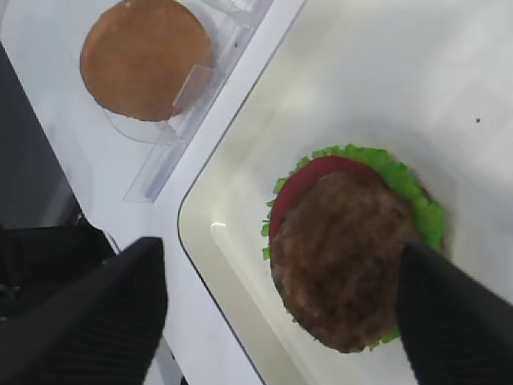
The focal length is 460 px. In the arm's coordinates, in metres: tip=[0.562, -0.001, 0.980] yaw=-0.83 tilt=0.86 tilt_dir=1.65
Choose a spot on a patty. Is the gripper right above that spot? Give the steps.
Patty: pixel (338, 244)
Spot straight below the gripper: (492, 241)
Error right in the picture: about -0.062 m
Error up in the picture: about -0.003 m
Picture right, in the arm's axes = (cos(yaw), sin(yaw)) = (cos(-0.83), sin(-0.83)) = (0.675, -0.738)
Picture up, in the arm's axes = (-sin(yaw), cos(yaw)) = (0.738, 0.675)
Move = error right * picture right + error up * picture up = -0.062 * (0.675, -0.738) + (-0.003) * (0.738, 0.675) = (-0.044, 0.044) m
New position = tip + move = (0.562, -0.001) + (-0.044, 0.044) = (0.518, 0.043) m
Distance to move = sqrt((-0.044)^2 + 0.044^2) = 0.062 m
Lined up (within 0.02 m)? 0.062 >= 0.02, so no
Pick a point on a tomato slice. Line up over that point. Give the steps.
Tomato slice: pixel (302, 181)
Spot straight below the gripper: (492, 241)
Error right in the picture: about -0.097 m
Error up in the picture: about 0.032 m
Picture right, in the arm's axes = (cos(yaw), sin(yaw)) = (cos(-0.83), sin(-0.83)) = (0.675, -0.738)
Picture up, in the arm's axes = (-sin(yaw), cos(yaw)) = (0.738, 0.675)
Move = error right * picture right + error up * picture up = -0.097 * (0.675, -0.738) + 0.032 * (0.738, 0.675) = (-0.042, 0.093) m
New position = tip + move = (0.562, -0.001) + (-0.042, 0.093) = (0.520, 0.092) m
Distance to move = sqrt((-0.042)^2 + 0.093^2) = 0.102 m
Lined up before moving (within 0.02 m)? 0.102 >= 0.02, so no
